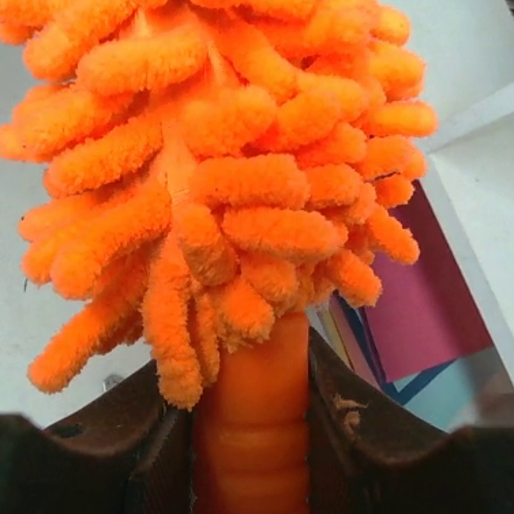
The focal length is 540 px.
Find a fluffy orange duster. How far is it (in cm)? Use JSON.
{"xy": [222, 117], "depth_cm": 8.4}
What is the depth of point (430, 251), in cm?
41.8
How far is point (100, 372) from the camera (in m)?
0.393
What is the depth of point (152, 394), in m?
0.092
